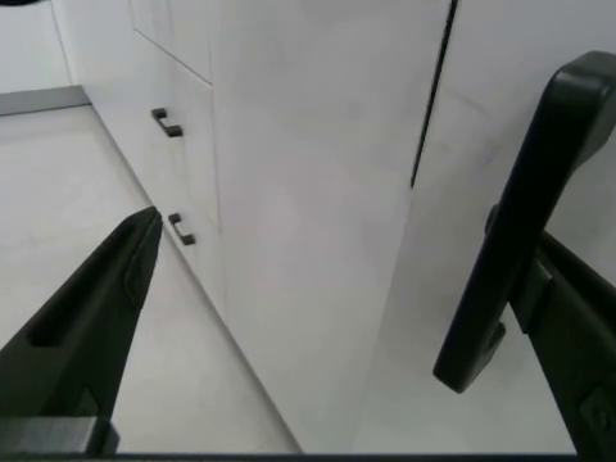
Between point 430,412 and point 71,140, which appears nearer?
point 430,412

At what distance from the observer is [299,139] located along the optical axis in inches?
13.49

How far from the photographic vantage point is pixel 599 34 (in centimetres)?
15.0

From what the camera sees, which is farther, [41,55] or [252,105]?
[41,55]

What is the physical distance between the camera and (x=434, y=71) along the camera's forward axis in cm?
21.2

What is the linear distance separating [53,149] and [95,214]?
0.500 metres

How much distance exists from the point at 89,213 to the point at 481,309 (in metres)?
1.218

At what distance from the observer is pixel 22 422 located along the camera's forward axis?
60 millimetres

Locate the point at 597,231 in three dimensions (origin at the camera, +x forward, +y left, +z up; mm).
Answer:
(165, -111, 0)

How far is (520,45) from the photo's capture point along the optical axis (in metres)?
0.174

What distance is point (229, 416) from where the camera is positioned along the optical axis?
704 millimetres

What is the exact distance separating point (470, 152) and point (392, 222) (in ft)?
0.252

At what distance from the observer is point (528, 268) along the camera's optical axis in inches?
4.03

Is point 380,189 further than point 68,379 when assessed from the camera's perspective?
Yes

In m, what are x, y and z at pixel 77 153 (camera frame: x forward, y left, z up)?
(1.423, 0.795, 0.267)

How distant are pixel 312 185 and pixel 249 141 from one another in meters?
0.122

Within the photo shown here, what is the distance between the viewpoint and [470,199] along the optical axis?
0.211 metres
